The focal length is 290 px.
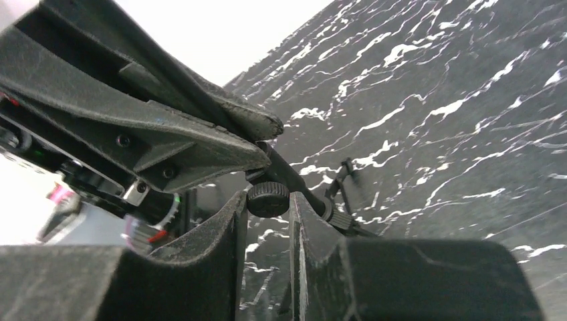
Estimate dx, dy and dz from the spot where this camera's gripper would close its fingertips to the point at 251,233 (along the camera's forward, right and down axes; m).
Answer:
(0.196, -0.031, 0.065)

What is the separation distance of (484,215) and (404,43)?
9.96 inches

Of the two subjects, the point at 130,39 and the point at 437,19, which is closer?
the point at 130,39

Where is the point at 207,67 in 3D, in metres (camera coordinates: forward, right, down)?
(0.613, -0.162, -0.203)

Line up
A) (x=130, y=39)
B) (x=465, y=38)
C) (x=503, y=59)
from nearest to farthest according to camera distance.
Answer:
(x=130, y=39)
(x=503, y=59)
(x=465, y=38)

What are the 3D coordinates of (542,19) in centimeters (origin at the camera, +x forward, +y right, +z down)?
(28.3, 25.4, -14.2)

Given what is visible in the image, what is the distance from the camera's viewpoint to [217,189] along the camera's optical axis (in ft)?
1.415

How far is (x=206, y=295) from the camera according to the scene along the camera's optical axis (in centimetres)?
6.4

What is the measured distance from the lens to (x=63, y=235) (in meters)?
0.687

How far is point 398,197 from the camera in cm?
26.6

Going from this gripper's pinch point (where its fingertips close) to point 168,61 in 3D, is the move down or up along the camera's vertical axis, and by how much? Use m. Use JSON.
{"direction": "up", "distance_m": 0.056}

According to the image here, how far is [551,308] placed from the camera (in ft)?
0.567

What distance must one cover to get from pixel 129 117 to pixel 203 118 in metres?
0.031

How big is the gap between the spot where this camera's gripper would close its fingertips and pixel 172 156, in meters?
0.058

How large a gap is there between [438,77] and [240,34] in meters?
0.405

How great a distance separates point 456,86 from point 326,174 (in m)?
0.162

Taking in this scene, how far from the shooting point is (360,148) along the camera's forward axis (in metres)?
0.322

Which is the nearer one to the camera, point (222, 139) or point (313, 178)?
point (222, 139)

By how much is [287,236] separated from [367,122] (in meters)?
0.160

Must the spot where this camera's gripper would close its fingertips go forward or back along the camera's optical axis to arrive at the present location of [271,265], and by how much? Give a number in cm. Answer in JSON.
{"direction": "forward", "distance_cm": 15.4}

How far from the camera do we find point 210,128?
4.96 inches

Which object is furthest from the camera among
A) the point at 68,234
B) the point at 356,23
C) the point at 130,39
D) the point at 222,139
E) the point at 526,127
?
the point at 68,234

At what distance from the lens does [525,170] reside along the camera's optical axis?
21.9cm

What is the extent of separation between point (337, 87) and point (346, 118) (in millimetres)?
65

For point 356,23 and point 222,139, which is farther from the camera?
point 356,23

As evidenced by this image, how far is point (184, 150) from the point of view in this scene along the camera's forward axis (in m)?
0.147

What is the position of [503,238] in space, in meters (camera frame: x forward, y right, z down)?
(0.204, 0.156, 0.053)
